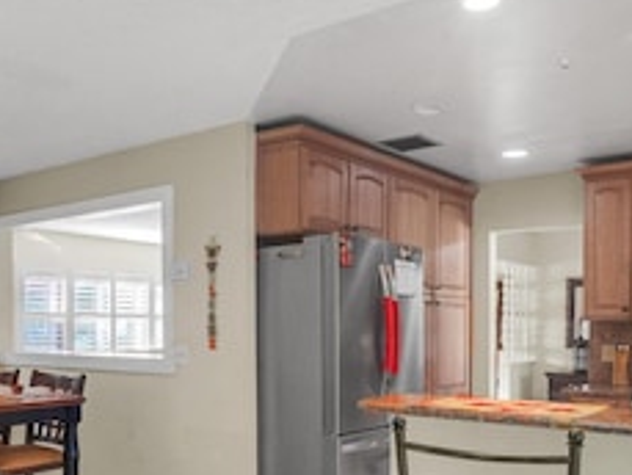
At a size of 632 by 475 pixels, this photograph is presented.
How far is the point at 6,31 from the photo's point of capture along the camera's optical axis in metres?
2.92

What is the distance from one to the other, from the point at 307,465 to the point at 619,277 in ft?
8.08

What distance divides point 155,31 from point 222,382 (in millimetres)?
1949

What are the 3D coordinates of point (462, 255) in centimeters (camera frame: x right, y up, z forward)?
(112, -17, 560)

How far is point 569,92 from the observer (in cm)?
366

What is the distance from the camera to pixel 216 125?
4169 mm

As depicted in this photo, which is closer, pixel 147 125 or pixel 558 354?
pixel 147 125

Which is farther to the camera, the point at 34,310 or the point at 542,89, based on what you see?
the point at 34,310

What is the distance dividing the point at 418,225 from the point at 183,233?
1.68m

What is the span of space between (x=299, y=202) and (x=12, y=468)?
2027mm

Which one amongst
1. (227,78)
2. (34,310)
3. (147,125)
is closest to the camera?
(227,78)

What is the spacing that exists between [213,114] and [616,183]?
270 cm

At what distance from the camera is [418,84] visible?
355 cm

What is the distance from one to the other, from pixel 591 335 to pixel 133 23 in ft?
12.4

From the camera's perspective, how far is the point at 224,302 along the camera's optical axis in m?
4.05

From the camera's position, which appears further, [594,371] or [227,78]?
[594,371]

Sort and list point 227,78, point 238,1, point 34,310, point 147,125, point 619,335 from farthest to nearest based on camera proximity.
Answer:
point 34,310, point 619,335, point 147,125, point 227,78, point 238,1

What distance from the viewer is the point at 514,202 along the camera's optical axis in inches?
222

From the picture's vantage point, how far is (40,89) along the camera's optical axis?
3563 millimetres

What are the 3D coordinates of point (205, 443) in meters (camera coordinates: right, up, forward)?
(-0.64, -1.20, 4.04)

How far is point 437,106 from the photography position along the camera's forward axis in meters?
3.87

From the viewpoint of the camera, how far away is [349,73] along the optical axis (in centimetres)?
339

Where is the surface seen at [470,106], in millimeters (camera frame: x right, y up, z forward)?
(793, 647, 3863)
